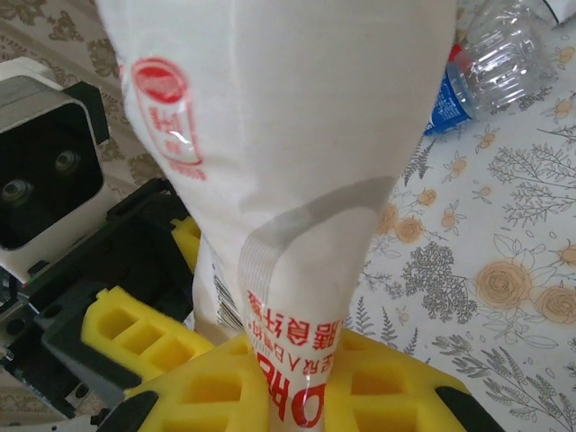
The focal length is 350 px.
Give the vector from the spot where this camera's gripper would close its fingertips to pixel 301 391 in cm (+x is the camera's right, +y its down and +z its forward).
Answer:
(0.1, -0.3, -2.7)

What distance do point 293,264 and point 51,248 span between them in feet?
0.443

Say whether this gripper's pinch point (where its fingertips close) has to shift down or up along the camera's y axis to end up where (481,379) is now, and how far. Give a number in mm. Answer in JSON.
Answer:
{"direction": "down", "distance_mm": 92}

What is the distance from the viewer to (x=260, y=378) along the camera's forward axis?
67mm

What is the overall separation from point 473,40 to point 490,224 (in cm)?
20.5

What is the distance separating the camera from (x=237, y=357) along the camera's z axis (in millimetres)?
75

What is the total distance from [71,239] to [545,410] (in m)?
0.308

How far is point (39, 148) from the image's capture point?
11.3 cm

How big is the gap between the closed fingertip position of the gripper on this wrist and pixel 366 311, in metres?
0.296

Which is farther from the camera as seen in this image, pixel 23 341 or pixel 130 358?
pixel 23 341

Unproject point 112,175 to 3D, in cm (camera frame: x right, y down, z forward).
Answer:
(-32.0, -7.3, 62.5)

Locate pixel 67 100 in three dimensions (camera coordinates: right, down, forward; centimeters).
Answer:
(-7.3, -3.8, 11.4)

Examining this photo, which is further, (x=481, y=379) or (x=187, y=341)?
(x=481, y=379)

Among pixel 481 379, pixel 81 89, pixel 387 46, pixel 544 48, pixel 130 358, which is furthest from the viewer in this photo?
pixel 544 48

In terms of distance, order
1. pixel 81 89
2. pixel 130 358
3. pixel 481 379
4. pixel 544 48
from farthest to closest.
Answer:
pixel 544 48
pixel 481 379
pixel 81 89
pixel 130 358

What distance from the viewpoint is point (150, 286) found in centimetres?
16.7

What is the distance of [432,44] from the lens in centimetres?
5.0

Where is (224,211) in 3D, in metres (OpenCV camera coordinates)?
(-0.011, -0.001, 0.057)

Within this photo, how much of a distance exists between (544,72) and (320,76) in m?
0.380

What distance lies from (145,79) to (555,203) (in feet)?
1.072

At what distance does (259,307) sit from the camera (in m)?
0.061

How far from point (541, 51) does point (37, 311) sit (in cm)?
43.4

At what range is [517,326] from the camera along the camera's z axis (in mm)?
267

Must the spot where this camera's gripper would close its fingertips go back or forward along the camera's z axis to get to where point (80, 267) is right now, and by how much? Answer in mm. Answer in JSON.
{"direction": "forward", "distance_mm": 43}

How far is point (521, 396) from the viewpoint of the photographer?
0.249 meters

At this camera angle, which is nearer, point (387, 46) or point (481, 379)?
point (387, 46)

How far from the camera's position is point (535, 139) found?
31.0cm
